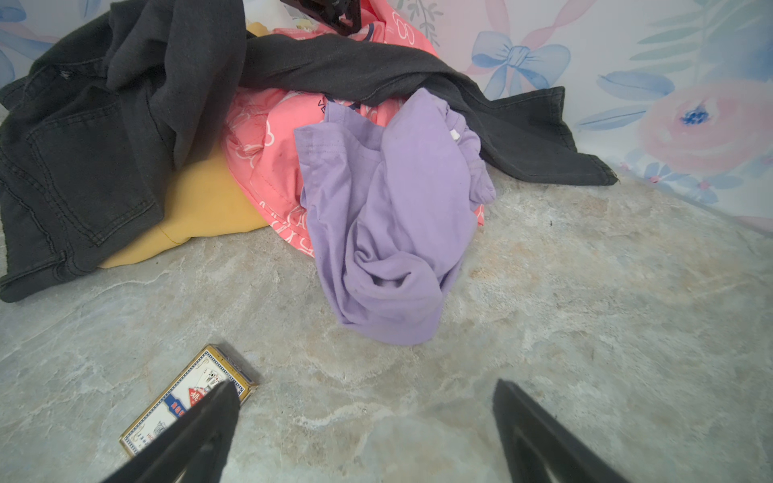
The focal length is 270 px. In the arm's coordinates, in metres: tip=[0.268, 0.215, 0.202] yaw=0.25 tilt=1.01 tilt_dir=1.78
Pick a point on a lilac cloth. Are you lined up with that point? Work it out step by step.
Lilac cloth: at (389, 217)
Going straight down, the gripper lands at: (348, 408)
Gap right in the picture ≈ 0.032 m
Gap up in the picture ≈ 0.151 m
Picture right, in the arm's axes = (cos(yaw), sin(yaw)) = (cos(0.25), sin(0.25)) = (0.969, 0.247)
Picture up, in the arm's axes = (-sin(yaw), cos(yaw)) = (-0.247, 0.969)
Move = gap right * picture right + gap up * picture up = 0.032 * (0.969, 0.247) + 0.151 * (-0.247, 0.969) = (-0.006, 0.154) m
New position = tip + move = (0.268, 0.215) + (-0.006, 0.154) = (0.262, 0.369) m
Length of the move = sqrt((-0.006)^2 + 0.154^2) = 0.154 m
Lined up (within 0.02 m)? 0.154 >= 0.02, so no
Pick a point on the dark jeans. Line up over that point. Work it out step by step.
Dark jeans: at (83, 146)
Going straight down, the gripper lands at: (348, 408)
Gap right in the picture ≈ -0.271 m
Gap up in the picture ≈ 0.208 m
Picture right, in the arm's axes = (cos(yaw), sin(yaw)) = (cos(0.25), sin(0.25)) = (0.969, 0.247)
Picture up, in the arm's axes = (-sin(yaw), cos(yaw)) = (-0.247, 0.969)
Move = gap right * picture right + gap up * picture up = -0.271 * (0.969, 0.247) + 0.208 * (-0.247, 0.969) = (-0.314, 0.135) m
New position = tip + move = (0.268, 0.215) + (-0.314, 0.135) = (-0.046, 0.350) m
Length of the move = sqrt((-0.314)^2 + 0.135^2) = 0.342 m
Lined up to begin with (within 0.02 m)? 0.342 >= 0.02, so no
